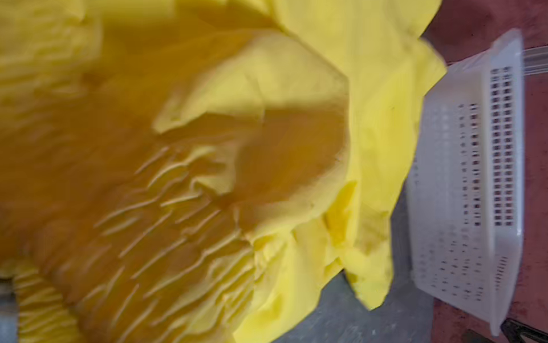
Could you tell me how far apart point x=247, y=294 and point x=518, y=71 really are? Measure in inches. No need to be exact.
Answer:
about 29 inches
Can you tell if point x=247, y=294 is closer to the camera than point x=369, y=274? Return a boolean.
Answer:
true
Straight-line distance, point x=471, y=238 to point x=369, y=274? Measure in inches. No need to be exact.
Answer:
about 7 inches
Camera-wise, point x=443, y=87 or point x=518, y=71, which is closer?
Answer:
point x=443, y=87
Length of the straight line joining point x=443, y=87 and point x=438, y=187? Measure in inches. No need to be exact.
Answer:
about 5 inches
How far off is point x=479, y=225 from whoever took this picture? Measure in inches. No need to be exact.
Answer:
about 22 inches
